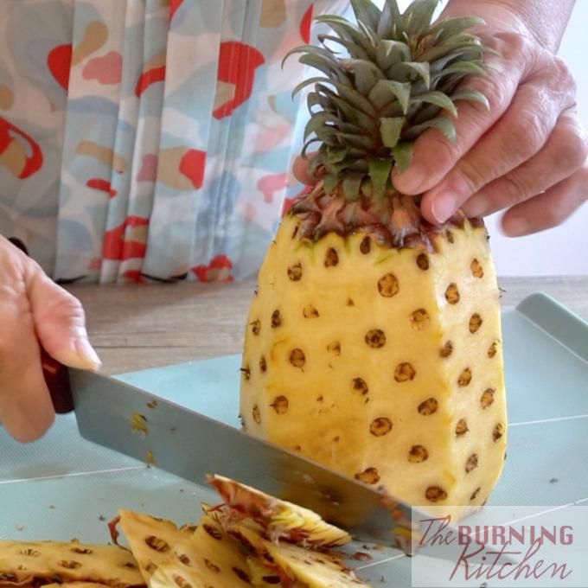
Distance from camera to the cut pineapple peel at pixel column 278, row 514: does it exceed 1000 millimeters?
No.

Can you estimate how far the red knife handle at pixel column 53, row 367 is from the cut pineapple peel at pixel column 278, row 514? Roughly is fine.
Taking depth into account, the cut pineapple peel at pixel column 278, row 514 and the red knife handle at pixel column 53, row 367 are 137 millimeters apart.

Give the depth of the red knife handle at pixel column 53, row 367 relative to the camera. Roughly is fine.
The red knife handle at pixel column 53, row 367 has a depth from the camera of 594 millimeters.

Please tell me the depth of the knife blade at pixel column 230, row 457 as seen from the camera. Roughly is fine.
The range from the camera to the knife blade at pixel column 230, row 457 is 570 millimeters.

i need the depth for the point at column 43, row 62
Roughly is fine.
Relative to the camera, the point at column 43, row 62 sits at a depth of 698 millimeters.

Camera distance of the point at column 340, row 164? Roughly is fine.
The range from the camera to the point at column 340, row 164 is 539 millimeters.

